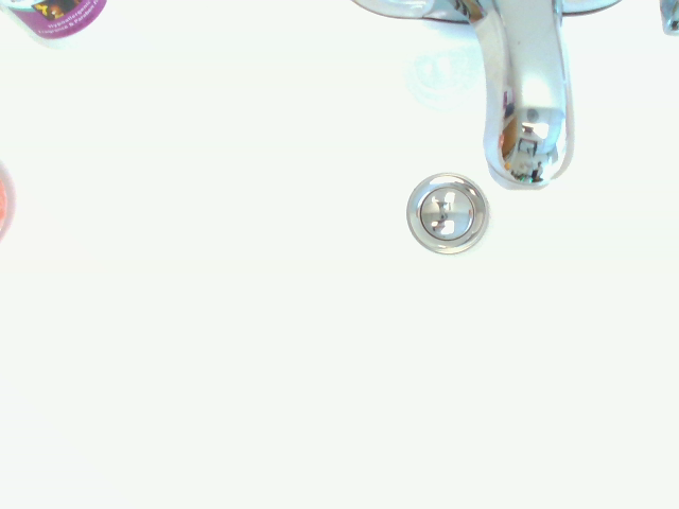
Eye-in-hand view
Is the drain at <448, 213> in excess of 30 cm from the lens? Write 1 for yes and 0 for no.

1

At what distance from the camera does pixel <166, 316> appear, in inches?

19.1 in

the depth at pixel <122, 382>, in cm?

48.2 cm

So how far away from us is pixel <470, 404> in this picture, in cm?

47.2 cm

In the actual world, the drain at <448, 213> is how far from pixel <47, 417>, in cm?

33.3 cm

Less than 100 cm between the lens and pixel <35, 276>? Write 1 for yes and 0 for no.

1

